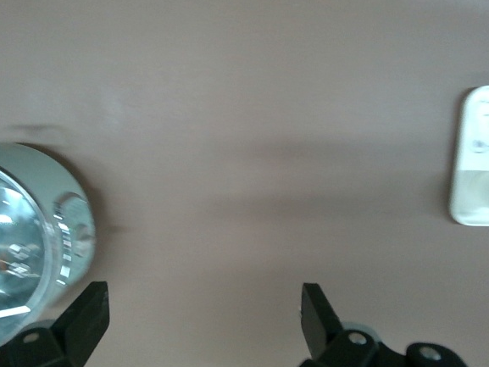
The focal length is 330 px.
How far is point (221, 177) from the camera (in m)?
0.514
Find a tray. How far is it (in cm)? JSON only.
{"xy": [474, 156], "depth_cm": 52.3}
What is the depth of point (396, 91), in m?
0.507
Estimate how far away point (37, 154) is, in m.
0.455
